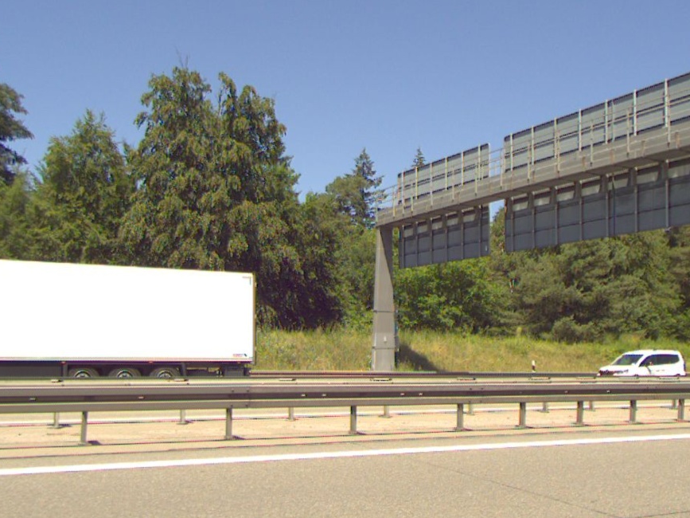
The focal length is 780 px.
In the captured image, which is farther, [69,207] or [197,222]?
[69,207]

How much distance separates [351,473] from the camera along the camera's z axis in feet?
26.4

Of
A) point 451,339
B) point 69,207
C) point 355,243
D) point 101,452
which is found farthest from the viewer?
point 355,243

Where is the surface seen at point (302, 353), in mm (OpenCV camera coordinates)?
(-2065, 4327, 37187)

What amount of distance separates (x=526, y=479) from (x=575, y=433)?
13.9 feet

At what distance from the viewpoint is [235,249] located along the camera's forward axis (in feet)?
151

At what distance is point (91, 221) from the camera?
50.1 metres

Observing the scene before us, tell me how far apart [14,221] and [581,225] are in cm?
3486

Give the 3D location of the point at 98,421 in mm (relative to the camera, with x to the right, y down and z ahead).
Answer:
(-3788, 2389, 11710)

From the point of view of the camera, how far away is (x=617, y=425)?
13.1m

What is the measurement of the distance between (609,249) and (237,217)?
33628 millimetres

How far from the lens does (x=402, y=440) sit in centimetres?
1054

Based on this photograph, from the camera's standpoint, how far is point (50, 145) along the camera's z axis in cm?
5155

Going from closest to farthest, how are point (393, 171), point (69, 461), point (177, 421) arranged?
1. point (69, 461)
2. point (177, 421)
3. point (393, 171)

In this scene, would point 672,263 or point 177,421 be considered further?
point 672,263

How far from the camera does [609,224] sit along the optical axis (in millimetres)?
27428

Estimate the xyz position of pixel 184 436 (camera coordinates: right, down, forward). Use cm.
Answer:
(-218, 230, 1038)

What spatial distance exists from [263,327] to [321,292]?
27594 mm

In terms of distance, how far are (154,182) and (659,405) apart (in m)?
40.1

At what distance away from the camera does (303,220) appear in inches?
2106

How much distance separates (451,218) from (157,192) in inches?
869

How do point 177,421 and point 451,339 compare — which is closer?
point 177,421

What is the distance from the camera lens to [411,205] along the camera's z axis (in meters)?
35.8
